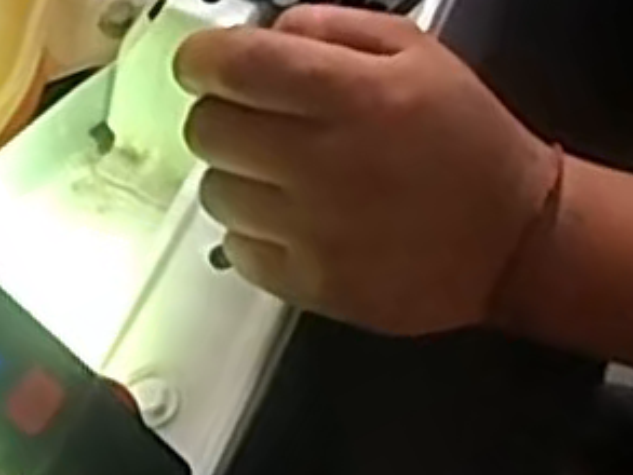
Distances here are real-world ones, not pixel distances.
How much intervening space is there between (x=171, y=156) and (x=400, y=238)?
15.9cm

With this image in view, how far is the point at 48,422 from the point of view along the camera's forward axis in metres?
0.356

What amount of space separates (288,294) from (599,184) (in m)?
0.107

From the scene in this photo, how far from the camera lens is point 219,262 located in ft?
1.500

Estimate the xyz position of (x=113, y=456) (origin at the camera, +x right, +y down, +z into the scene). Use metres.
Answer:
(-0.057, 0.062, 0.372)

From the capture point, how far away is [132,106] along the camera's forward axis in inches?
20.45

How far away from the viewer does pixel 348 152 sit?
1.247 feet

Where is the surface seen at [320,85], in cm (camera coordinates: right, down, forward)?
(0.2, -4.4, 37.9)

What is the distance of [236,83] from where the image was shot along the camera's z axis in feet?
1.242

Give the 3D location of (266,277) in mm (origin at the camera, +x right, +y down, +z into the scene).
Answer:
(-15, 13, 411)

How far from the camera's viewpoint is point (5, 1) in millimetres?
509

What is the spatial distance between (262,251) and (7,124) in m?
0.157

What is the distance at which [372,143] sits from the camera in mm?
380

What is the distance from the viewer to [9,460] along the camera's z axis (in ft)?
1.147

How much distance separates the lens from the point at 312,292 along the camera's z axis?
397 mm

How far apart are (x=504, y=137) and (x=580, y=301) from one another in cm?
5.8

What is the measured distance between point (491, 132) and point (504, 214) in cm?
2.6
